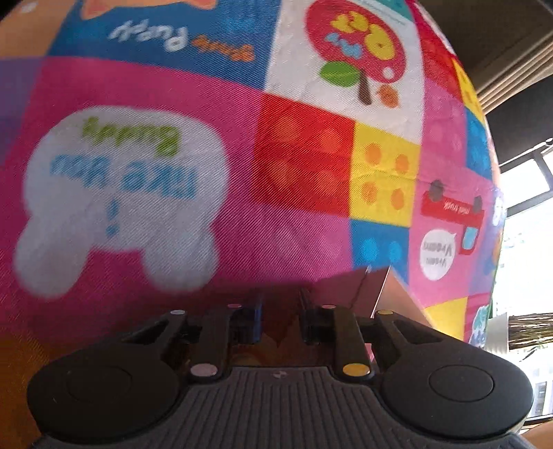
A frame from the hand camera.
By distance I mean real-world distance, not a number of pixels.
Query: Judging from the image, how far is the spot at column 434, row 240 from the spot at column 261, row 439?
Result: 33.2 centimeters
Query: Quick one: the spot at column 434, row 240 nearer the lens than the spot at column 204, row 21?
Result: no
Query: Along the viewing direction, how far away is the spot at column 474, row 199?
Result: 30.2 centimeters
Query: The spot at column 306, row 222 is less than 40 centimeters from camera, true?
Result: yes
